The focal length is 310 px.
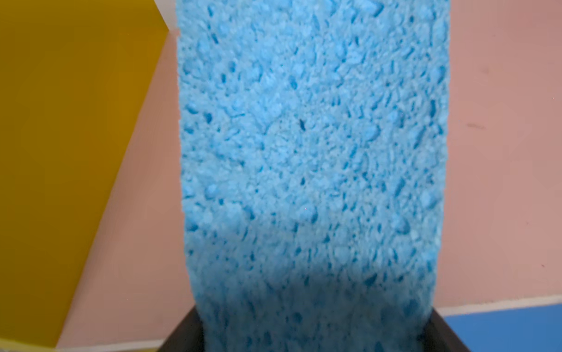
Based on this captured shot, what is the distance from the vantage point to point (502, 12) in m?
0.182

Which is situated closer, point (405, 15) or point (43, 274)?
point (405, 15)

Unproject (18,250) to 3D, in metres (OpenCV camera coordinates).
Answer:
(-0.092, 0.024, 0.123)

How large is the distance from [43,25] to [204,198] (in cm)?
11.9

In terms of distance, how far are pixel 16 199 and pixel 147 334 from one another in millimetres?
66

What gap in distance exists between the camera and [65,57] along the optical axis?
0.146m

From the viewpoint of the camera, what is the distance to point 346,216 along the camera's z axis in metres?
0.076

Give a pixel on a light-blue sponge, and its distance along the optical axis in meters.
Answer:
(311, 134), 0.074 meters

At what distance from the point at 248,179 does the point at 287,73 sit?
2.6 centimetres

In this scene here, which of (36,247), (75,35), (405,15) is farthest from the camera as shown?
(75,35)

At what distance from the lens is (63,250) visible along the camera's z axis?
141 mm

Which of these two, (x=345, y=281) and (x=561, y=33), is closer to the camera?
(x=345, y=281)

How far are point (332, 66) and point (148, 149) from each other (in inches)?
5.54

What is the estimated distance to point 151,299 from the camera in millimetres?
138

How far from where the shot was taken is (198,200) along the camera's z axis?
0.080 metres

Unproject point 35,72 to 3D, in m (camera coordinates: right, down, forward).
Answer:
(-0.099, -0.040, 0.132)

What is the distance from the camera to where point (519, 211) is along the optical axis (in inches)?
4.81

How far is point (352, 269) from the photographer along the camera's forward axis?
3.05 inches
